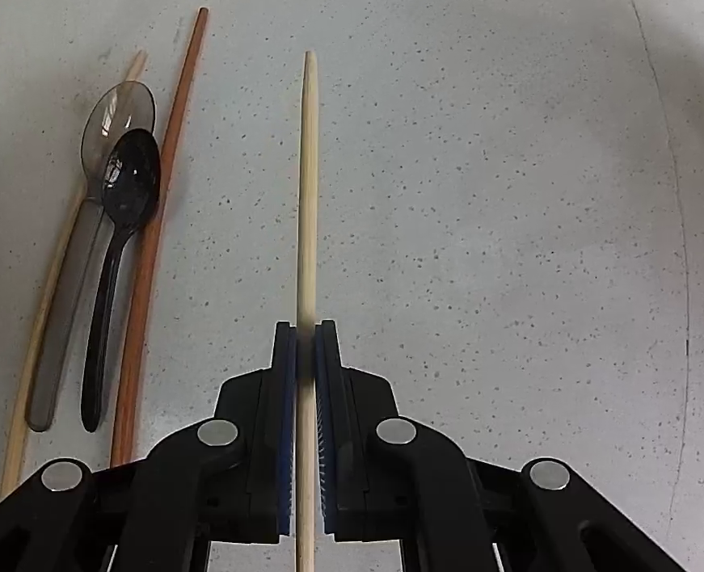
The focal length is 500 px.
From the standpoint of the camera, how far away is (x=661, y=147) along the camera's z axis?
0.652ft

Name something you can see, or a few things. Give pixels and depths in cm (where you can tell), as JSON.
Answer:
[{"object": "black spoon", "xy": [130, 183], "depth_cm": 18.7}, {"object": "pale chopstick", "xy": [305, 191]}, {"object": "clear spoon", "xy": [114, 119]}]

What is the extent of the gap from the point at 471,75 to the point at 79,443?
23.6 centimetres

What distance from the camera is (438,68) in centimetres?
21.1

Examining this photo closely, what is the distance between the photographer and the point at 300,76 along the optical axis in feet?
0.696

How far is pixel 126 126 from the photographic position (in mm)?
195

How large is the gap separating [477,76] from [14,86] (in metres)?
0.253

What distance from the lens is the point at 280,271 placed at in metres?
0.192

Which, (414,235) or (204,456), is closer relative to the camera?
(204,456)

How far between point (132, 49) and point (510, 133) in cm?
19.5

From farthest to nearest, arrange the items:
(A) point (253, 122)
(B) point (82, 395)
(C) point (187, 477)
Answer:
(A) point (253, 122), (B) point (82, 395), (C) point (187, 477)

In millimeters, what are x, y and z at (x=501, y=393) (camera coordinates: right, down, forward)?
(56, 41, 179)

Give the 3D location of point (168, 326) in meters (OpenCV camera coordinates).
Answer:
(-0.072, 0.017, 0.188)

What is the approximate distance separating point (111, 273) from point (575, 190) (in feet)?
0.645

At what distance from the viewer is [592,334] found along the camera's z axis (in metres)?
0.182

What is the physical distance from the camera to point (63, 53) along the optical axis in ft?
0.732

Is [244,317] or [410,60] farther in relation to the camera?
[410,60]

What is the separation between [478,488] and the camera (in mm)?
76
